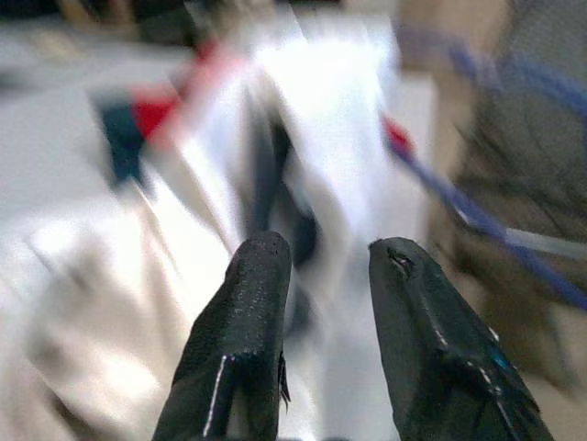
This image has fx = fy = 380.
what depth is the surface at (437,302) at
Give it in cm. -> 6.7 centimetres.
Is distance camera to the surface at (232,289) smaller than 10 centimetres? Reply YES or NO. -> YES.
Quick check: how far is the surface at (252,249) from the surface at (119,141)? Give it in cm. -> 37.3 centimetres.
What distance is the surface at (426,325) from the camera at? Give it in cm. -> 6.4 centimetres.
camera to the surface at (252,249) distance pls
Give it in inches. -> 3.3 inches.
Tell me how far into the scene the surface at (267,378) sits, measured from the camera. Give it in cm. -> 5.9 centimetres.
